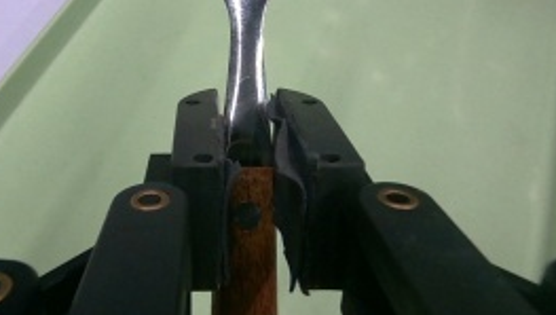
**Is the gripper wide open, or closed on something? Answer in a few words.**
Closed on a utensil

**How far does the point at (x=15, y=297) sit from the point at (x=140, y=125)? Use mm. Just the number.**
160

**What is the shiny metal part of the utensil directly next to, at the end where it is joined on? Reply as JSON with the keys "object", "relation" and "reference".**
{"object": "shiny metal part", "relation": "next to", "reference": "brown handle"}

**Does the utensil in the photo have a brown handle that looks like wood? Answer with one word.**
Yes

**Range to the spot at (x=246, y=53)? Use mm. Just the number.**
107

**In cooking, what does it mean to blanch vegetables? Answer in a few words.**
Boil briefly, then cool quickly

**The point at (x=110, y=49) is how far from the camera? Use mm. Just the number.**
219

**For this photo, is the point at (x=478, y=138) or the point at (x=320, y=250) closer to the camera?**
point at (x=320, y=250)

